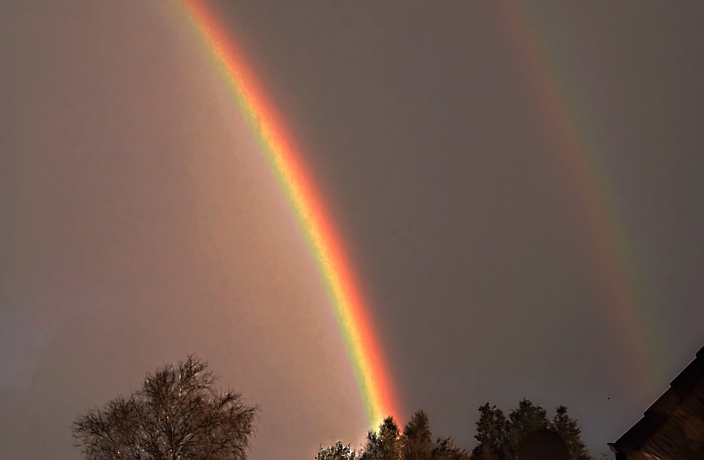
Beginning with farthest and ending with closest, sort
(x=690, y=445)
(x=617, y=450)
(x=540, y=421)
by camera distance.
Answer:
1. (x=540, y=421)
2. (x=617, y=450)
3. (x=690, y=445)

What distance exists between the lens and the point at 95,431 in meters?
35.8

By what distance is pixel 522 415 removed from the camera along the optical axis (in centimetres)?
4497

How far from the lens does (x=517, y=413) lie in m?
45.4

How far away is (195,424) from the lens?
35094 mm

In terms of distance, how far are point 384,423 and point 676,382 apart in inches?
1640

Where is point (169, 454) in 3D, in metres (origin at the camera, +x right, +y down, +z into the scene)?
(-9.34, 11.50, 34.84)

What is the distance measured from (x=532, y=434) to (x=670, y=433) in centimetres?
209

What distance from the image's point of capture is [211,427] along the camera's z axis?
116ft

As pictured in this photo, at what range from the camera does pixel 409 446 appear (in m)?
47.7

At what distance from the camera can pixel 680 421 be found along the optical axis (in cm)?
1022

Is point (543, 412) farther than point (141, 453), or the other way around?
point (543, 412)

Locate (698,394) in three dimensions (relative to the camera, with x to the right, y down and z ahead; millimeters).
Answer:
(4814, 2286, 9469)

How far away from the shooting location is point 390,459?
4828cm

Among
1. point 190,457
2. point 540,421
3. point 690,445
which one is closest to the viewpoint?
point 690,445

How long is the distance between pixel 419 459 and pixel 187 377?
740 inches

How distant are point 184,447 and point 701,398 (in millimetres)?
30102

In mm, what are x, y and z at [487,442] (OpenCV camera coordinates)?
(9050, 14234, 45531)

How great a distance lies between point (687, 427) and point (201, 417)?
29.0m

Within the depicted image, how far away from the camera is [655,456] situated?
11297 millimetres

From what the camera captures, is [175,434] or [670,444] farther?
[175,434]

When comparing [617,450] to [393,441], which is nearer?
[617,450]

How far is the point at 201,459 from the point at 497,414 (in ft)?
69.3
